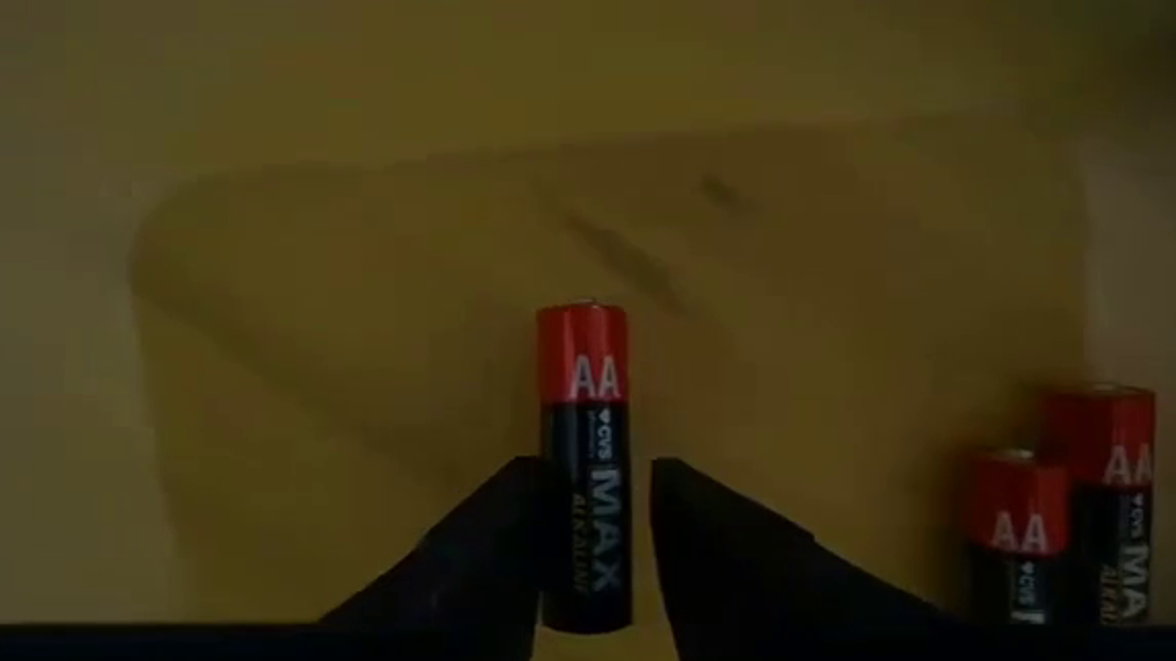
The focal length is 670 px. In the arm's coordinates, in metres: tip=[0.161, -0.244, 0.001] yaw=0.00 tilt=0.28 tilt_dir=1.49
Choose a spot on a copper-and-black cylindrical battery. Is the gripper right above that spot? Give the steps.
Copper-and-black cylindrical battery: pixel (1014, 503)
Where the gripper would land: (596, 485)
Error right in the picture ~ 0.071 m
Error up in the picture ~ -0.004 m
Picture right, in the arm's axes = (cos(yaw), sin(yaw)) = (cos(0.00), sin(0.00)) = (1.000, 0.000)
Picture up, in the arm's axes = (-sin(yaw), cos(yaw)) = (0.000, 1.000)
Move = error right * picture right + error up * picture up = 0.071 * (1.000, 0.000) + (-0.004) * (0.000, 1.000) = (0.071, -0.004) m
New position = tip + move = (0.161, -0.244) + (0.071, -0.004) = (0.232, -0.248) m
Distance to move = sqrt(0.071**2 + (-0.004)**2) = 0.071 m
Lined up (within 0.02 m)? 0.071 >= 0.02, so no
